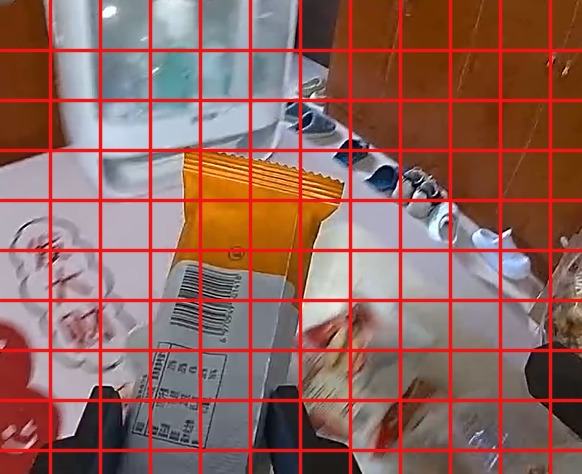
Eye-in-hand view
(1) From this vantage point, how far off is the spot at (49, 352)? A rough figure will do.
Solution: 385 millimetres.
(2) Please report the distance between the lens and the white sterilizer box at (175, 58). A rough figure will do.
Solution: 505 millimetres.
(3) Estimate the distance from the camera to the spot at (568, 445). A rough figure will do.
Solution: 324 millimetres.
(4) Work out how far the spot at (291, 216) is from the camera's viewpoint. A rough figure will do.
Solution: 143 millimetres.
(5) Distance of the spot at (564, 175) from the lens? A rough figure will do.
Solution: 1580 millimetres.
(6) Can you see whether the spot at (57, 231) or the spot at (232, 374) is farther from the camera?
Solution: The spot at (57, 231).
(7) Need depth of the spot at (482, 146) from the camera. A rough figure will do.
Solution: 1823 millimetres.
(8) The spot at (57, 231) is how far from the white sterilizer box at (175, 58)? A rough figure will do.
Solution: 235 millimetres.
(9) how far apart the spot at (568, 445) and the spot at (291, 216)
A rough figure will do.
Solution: 338 millimetres.
